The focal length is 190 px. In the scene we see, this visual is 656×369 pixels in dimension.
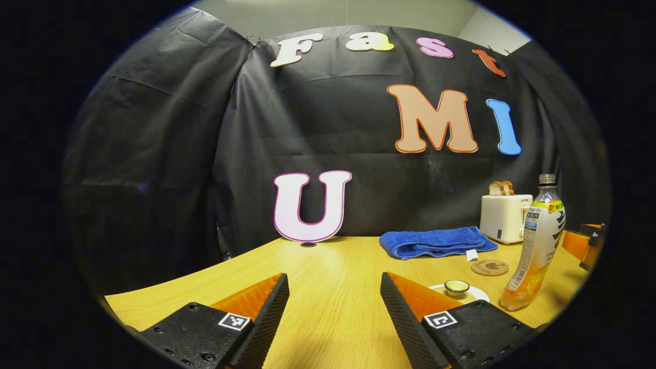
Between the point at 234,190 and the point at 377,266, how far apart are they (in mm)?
604

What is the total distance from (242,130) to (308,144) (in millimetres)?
314

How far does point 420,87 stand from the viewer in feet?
2.090

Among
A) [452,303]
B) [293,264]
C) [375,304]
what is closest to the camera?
[452,303]

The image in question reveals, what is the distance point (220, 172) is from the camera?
0.674 metres

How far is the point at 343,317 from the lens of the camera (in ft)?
0.601

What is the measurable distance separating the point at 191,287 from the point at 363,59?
108.4 centimetres

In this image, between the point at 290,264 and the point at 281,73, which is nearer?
the point at 290,264

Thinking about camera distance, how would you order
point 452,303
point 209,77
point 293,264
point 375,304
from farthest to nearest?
point 209,77, point 293,264, point 375,304, point 452,303

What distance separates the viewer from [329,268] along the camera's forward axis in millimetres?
375

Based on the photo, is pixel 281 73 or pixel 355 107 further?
pixel 281 73

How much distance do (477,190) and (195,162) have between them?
116.3cm

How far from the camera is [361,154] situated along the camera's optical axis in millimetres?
711

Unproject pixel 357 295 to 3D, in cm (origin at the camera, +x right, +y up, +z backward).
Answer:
(4.6, -20.3, -24.6)

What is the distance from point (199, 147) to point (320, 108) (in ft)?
1.771

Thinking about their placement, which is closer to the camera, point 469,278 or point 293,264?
point 469,278

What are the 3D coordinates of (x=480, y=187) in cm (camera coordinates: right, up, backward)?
(65.7, -0.3, -60.4)

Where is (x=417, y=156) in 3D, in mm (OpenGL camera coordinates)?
(349, 130, -658)

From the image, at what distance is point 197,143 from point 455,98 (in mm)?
1114

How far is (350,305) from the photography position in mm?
216

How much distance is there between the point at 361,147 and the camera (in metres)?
0.710

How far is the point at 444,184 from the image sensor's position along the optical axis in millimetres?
640

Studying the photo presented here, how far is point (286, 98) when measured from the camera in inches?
30.85
